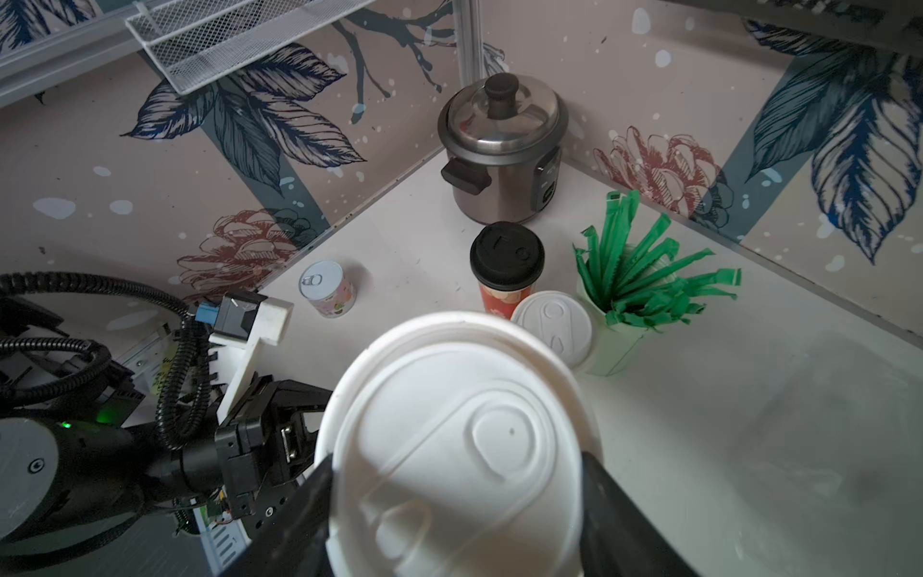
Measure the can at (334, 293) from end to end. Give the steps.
True size ≈ 9.5 cm
Endpoints: (308, 267), (349, 309)
Size in the image = √((349 − 308)² + (309 − 267)²) = 59 px
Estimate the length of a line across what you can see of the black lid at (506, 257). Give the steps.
True size ≈ 8.1 cm
Endpoints: (500, 290), (513, 223)
Size in the image = √((513 − 500)² + (290 − 223)²) = 68 px
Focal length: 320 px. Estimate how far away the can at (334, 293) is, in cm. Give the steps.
Depth = focal length × true size ÷ size in the image = 320 × 9.5 ÷ 59 = 51.5 cm
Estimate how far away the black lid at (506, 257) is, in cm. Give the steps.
Depth = focal length × true size ÷ size in the image = 320 × 8.1 ÷ 68 = 38.1 cm
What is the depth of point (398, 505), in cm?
9.1
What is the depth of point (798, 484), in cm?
38.1
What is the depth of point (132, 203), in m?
0.48
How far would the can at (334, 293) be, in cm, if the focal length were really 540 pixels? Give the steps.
Depth = focal length × true size ÷ size in the image = 540 × 9.5 ÷ 59 = 86.9 cm
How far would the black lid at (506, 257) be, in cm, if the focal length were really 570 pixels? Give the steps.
Depth = focal length × true size ÷ size in the image = 570 × 8.1 ÷ 68 = 67.9 cm
